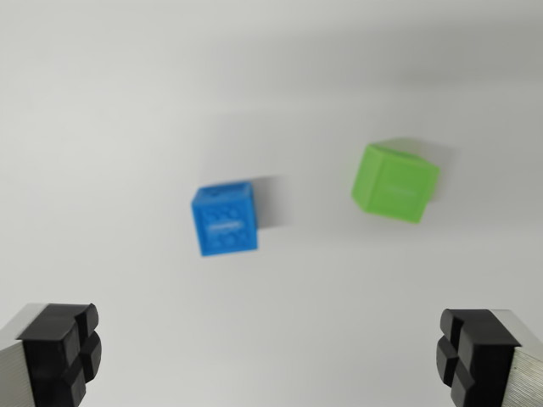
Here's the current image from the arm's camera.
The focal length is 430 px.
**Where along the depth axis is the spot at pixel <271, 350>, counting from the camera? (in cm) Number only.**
49

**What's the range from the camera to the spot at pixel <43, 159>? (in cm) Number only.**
42

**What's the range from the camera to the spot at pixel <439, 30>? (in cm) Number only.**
40

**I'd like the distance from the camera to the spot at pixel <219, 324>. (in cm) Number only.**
48

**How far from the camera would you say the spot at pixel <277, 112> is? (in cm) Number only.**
41

